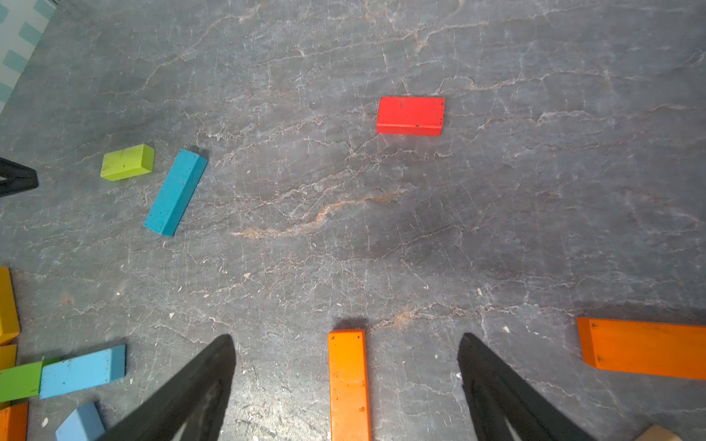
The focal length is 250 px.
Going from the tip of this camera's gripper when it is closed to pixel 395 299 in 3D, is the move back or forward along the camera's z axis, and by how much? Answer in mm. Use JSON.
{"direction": "forward", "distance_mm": 116}

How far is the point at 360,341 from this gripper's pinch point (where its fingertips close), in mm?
109

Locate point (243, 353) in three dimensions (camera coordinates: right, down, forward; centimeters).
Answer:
(-9.6, 12.0, 22.7)

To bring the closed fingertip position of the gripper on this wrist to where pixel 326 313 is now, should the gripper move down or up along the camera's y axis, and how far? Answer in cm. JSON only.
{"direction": "down", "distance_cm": 3.2}

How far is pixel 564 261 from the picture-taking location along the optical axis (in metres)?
0.191

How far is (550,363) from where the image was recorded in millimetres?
178

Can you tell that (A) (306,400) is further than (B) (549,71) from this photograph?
No

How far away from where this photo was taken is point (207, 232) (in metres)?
0.266

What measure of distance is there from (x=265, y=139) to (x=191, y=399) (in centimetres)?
24.8

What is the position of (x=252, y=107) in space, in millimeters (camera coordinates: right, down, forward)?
(-113, -118, 295)

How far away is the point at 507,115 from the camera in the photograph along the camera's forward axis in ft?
0.746

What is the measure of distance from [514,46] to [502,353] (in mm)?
262

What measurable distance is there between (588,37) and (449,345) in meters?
0.291

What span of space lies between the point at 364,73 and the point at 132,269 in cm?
32.9

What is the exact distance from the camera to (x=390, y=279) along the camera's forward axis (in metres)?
0.215

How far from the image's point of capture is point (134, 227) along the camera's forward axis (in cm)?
28.9

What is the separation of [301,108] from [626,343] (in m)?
0.324

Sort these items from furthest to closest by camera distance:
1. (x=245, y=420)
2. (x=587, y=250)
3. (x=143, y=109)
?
(x=143, y=109)
(x=245, y=420)
(x=587, y=250)

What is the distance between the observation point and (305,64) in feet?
0.961

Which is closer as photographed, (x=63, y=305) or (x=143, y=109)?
(x=63, y=305)

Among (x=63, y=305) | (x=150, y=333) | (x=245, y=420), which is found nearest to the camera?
(x=245, y=420)

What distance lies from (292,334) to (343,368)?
5.6cm

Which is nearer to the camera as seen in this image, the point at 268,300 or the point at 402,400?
the point at 402,400

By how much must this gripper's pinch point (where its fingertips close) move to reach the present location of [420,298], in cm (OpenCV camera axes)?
(6.1, 1.5, 11.1)

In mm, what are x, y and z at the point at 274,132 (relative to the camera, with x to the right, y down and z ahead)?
(-82, -86, 279)

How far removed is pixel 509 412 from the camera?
6.7 centimetres

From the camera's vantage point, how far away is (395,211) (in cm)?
22.8
